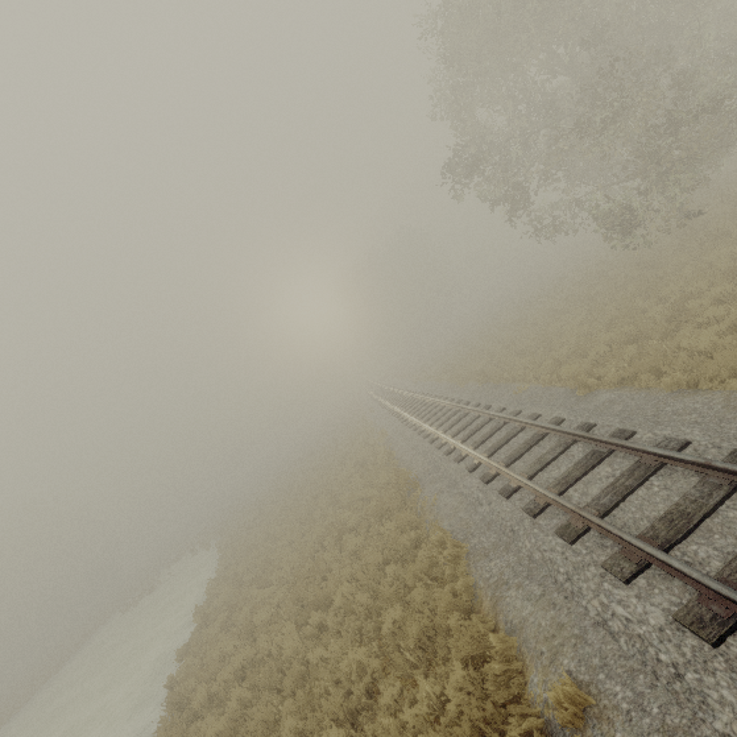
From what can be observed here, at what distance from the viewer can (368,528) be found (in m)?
15.0

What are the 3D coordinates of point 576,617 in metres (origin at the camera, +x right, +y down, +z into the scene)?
(2.68, 3.21, 5.69)

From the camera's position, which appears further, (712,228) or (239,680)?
(712,228)

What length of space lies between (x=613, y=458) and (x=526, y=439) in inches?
119

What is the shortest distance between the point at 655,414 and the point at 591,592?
4288 mm

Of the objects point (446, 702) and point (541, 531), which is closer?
point (446, 702)

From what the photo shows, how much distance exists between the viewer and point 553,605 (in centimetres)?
611

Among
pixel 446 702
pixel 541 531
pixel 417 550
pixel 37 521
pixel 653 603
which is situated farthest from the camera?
pixel 37 521

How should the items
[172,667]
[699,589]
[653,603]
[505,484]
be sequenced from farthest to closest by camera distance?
[172,667] > [505,484] > [653,603] > [699,589]

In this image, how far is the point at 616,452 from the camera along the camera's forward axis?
7917 mm

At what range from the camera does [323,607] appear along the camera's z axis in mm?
11519

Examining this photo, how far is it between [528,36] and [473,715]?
23946 millimetres

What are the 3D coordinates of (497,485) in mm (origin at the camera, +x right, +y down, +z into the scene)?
(2947, 2677, 9901)

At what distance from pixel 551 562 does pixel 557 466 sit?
262 centimetres

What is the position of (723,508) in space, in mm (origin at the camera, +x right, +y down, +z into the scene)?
(4376, 1718, 5437)

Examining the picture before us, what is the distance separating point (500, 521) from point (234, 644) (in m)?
9.38

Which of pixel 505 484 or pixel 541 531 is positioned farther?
pixel 505 484

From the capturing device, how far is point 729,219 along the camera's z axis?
54.9ft

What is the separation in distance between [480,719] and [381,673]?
2.71 meters
